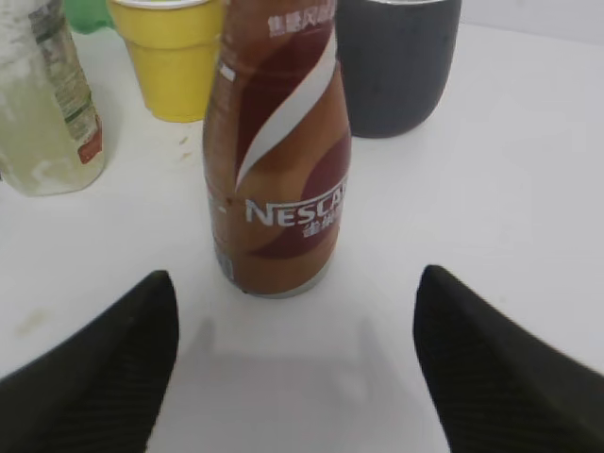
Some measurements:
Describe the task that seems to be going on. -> The gripper seems to be reaching toward a brown bottle on the white table, probably to pick it up.
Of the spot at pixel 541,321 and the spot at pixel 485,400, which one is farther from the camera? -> spot at pixel 541,321
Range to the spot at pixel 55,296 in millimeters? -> 200
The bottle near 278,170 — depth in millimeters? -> 148
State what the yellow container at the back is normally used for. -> It is normally used for holding things, such as a drink or other contents.
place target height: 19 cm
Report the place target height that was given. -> The given place target height is 19 cm.
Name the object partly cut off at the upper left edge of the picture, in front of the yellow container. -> A clear container or bottle
